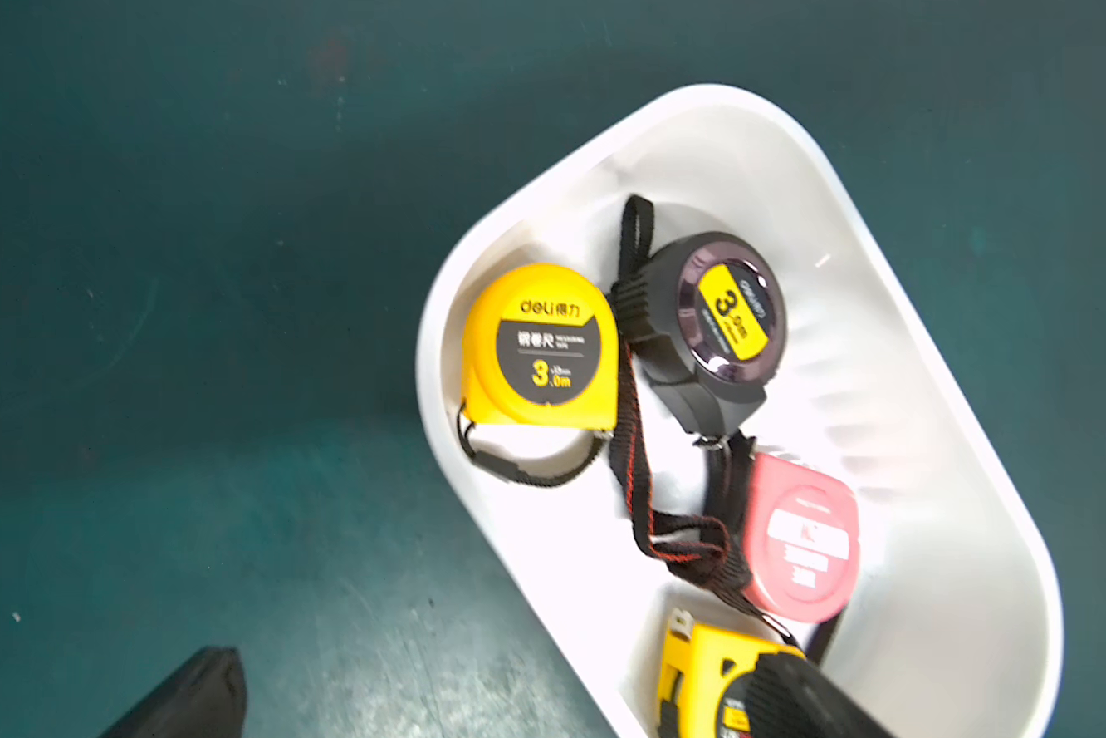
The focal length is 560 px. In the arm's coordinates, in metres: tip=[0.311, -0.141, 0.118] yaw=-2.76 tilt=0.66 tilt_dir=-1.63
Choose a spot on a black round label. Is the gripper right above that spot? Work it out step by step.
Black round label: pixel (548, 358)
Going straight down, the gripper lands at: (406, 561)
Error right in the image ≈ 0.042 m
Error up in the image ≈ 0.065 m
Image right, in the arm's axes = (cos(yaw), sin(yaw)) = (cos(-2.76), sin(-2.76)) = (-0.928, -0.372)
Image up, in the arm's axes = (-sin(yaw), cos(yaw)) = (0.372, -0.928)
Move = error right × image right + error up × image up = 0.042 × (-0.928, -0.372) + 0.065 × (0.372, -0.928) = (-0.015, -0.076) m
New position = tip + move = (0.311, -0.141) + (-0.015, -0.076) = (0.296, -0.217) m
Distance to move = √((-0.015)² + (-0.076)²) = 0.077 m
Lined up (within 0.02 m)? 0.077 ≥ 0.02, so no
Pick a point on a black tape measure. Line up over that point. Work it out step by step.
Black tape measure: pixel (698, 310)
Going straight down, the gripper lands at: (406, 561)
Error right in the image ≈ 0.096 m
Error up in the image ≈ 0.081 m
Image right, in the arm's axes = (cos(yaw), sin(yaw)) = (cos(-2.76), sin(-2.76)) = (-0.928, -0.372)
Image up, in the arm's axes = (-sin(yaw), cos(yaw)) = (0.372, -0.928)
Move = error right × image right + error up × image up = 0.096 × (-0.928, -0.372) + 0.081 × (0.372, -0.928) = (-0.059, -0.111) m
New position = tip + move = (0.311, -0.141) + (-0.059, -0.111) = (0.252, -0.252) m
Distance to move = √((-0.059)² + (-0.111)²) = 0.126 m
Lined up already (within 0.02 m)? 0.126 ≥ 0.02, so no
